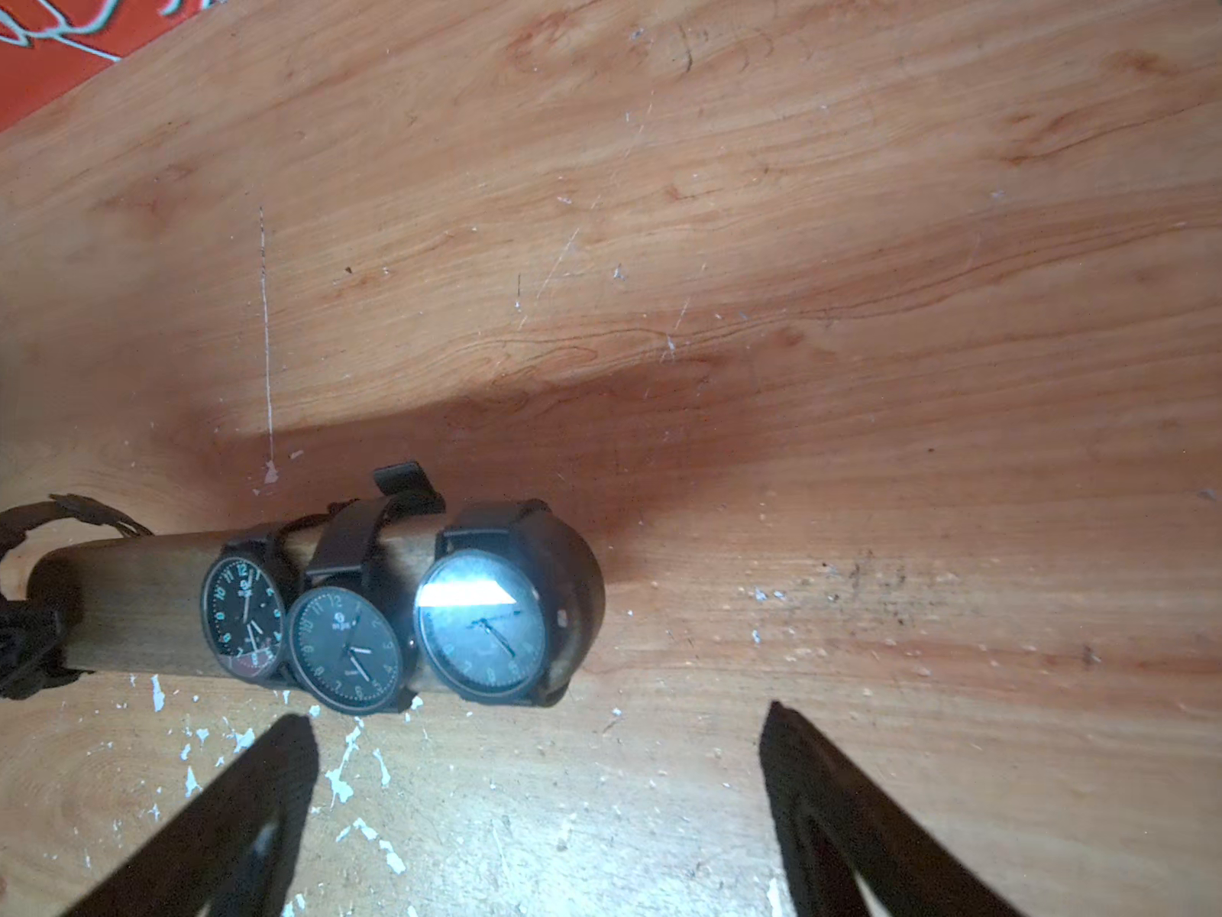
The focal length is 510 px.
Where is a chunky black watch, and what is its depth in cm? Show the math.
Location: (248, 587)
Opposite edges: (232, 674), (273, 522)
Size in pixels = √((273 − 232)² + (674 − 522)²) = 157 px
Physical size ≈ 5.0 cm
Distance = focal length × physical size / size in pixels = 510 × 5.0 / 157 = 16.2 cm
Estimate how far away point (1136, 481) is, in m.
0.16
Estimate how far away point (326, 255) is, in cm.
31.3
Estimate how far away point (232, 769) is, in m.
0.08
